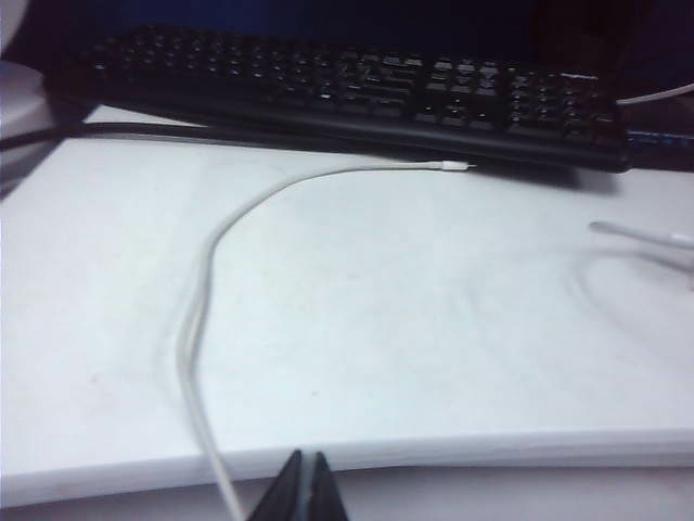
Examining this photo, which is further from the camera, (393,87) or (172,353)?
(393,87)

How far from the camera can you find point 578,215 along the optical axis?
0.320m

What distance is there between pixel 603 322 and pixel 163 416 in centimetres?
19.9

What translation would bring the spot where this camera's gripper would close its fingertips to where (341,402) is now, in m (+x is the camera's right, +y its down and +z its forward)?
(0.003, 0.016, 0.094)

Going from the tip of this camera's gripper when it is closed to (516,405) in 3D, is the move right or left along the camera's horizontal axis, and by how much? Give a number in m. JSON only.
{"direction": "right", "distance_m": 0.073}

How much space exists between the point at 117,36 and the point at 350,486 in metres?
0.457

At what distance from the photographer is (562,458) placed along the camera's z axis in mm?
189

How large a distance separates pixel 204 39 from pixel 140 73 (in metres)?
0.088

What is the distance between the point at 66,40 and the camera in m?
0.525

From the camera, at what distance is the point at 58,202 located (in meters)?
0.278

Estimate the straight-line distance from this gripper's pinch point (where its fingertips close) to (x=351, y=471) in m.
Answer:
0.094

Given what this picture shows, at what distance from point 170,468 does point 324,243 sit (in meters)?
0.139

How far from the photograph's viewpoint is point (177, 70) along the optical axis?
39.7 centimetres

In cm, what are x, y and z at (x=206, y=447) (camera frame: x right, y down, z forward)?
(-5.1, 6.3, 16.7)

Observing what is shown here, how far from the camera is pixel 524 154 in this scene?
0.333 metres

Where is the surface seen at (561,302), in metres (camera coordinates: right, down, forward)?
(0.103, 0.020, 0.248)

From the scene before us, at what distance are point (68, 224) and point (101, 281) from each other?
5.6cm

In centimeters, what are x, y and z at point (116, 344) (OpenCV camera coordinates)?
(-9.7, 3.4, 20.0)

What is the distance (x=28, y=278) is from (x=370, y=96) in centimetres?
25.3

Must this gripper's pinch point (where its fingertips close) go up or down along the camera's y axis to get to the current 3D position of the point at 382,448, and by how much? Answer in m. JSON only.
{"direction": "down", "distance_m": 0.029}

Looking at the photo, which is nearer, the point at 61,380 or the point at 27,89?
the point at 61,380

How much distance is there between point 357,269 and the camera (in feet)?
0.833

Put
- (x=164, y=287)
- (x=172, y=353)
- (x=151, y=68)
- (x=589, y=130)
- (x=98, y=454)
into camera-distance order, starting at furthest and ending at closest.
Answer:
(x=151, y=68), (x=589, y=130), (x=164, y=287), (x=172, y=353), (x=98, y=454)

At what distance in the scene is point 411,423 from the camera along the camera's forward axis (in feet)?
0.603

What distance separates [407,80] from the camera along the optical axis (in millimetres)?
393

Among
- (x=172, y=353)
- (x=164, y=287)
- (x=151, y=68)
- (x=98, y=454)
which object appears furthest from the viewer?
(x=151, y=68)
